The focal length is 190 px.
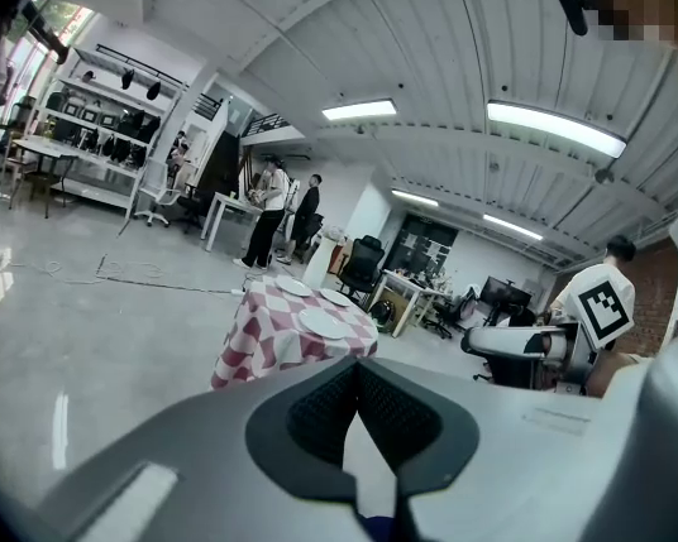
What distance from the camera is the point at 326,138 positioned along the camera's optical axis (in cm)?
360.0

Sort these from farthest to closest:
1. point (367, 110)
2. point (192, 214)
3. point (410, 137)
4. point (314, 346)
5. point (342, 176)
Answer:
point (342, 176)
point (192, 214)
point (410, 137)
point (367, 110)
point (314, 346)

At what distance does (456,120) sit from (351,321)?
2.702 metres

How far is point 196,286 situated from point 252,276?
803 mm

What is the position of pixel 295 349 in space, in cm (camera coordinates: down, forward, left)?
(19.9, 46.4, 11.2)

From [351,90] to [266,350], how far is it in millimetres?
3170

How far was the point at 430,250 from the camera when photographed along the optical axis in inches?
192.54

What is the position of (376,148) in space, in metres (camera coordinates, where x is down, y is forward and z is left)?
(-2.521, 3.456, -0.729)

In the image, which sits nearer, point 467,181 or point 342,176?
point 467,181

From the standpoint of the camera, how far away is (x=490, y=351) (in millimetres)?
143

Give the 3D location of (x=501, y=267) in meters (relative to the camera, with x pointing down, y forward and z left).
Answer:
(-0.085, 4.007, -4.229)

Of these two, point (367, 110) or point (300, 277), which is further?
point (300, 277)

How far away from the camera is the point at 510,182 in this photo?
2.190 m

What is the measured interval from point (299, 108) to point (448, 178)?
3239mm

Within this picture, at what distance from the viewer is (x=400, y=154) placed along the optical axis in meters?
3.267

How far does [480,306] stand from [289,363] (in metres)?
5.565

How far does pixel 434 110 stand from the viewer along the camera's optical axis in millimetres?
1769

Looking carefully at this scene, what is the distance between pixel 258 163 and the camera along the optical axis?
18.579ft

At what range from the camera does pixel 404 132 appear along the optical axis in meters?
2.368

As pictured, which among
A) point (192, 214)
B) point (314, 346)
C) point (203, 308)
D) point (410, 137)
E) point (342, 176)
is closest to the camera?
point (314, 346)

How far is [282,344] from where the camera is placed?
45.8cm

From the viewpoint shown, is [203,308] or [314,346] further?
[203,308]

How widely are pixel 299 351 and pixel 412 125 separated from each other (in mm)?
3178
